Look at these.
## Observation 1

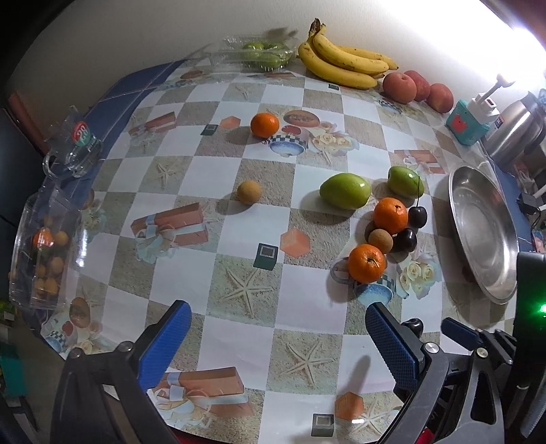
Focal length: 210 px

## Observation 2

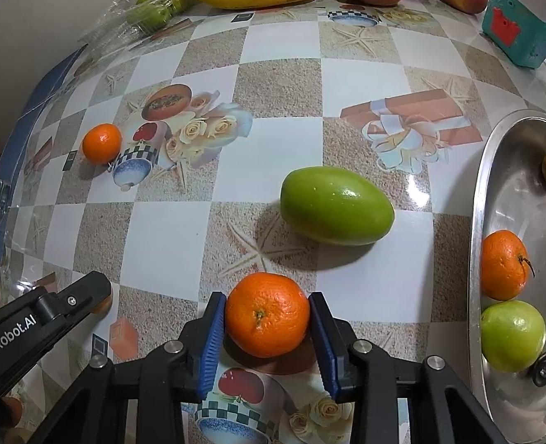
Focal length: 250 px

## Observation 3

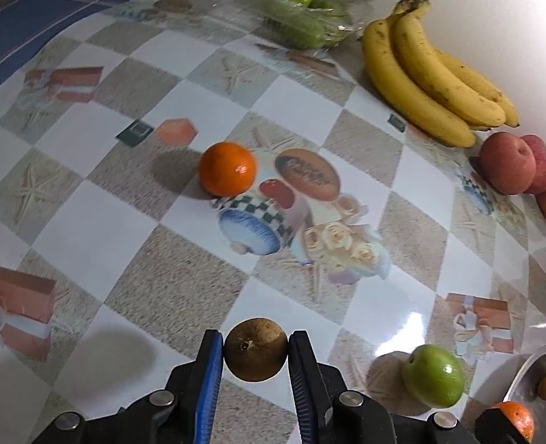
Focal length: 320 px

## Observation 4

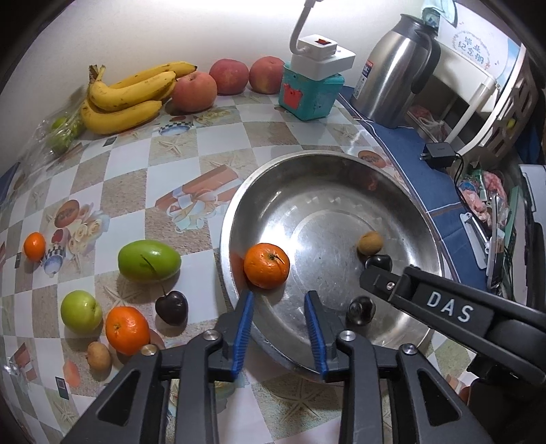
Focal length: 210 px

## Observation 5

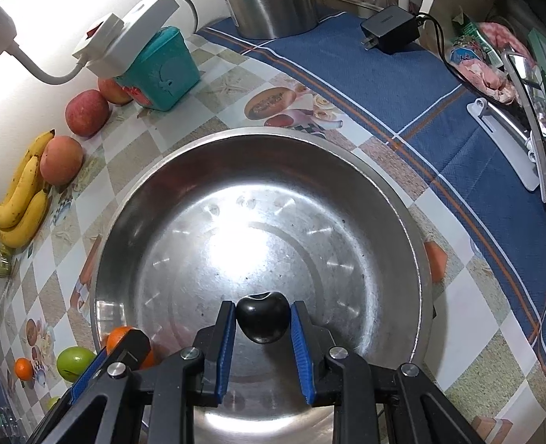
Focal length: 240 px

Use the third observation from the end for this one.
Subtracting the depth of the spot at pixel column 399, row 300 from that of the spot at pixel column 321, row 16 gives 6 centimetres.
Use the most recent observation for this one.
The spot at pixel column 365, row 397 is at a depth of 5 centimetres.
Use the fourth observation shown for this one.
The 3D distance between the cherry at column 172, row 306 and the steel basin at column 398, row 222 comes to 25 centimetres.
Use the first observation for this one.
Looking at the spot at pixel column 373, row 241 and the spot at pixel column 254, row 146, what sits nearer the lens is the spot at pixel column 373, row 241.
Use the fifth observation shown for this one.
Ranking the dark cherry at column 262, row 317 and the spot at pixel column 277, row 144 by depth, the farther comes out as the spot at pixel column 277, row 144.
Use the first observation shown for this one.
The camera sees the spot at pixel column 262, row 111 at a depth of 27 centimetres.
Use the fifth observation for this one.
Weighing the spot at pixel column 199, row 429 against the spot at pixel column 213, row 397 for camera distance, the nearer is the spot at pixel column 213, row 397.
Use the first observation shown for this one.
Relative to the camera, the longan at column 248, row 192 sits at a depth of 20 centimetres.
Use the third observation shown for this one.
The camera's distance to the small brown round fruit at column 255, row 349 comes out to 10 centimetres.
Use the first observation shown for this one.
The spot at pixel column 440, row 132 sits 29 centimetres from the camera.
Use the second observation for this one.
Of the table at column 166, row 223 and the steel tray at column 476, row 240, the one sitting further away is the table.
